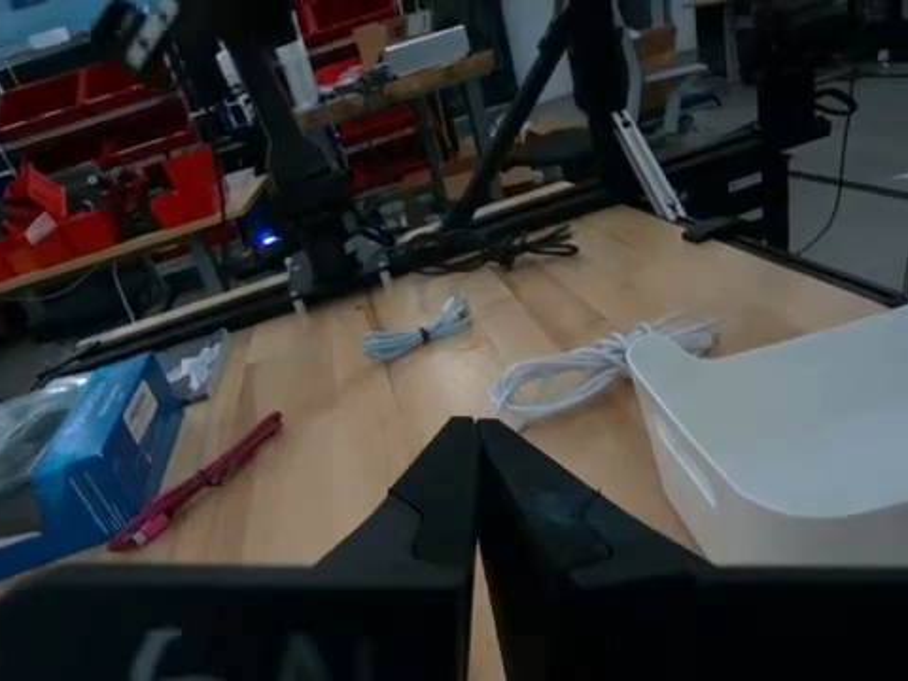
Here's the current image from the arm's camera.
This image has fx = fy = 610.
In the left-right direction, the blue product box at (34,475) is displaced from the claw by 27 centimetres to the left.
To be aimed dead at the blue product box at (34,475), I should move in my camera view down.
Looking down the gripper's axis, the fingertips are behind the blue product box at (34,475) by 24 centimetres.
